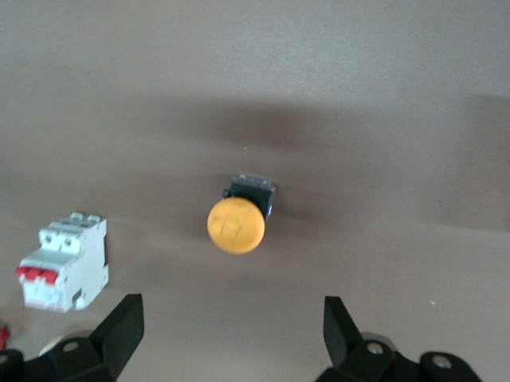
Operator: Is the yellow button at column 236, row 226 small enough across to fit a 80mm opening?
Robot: yes
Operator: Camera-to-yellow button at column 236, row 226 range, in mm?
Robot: roughly 204mm
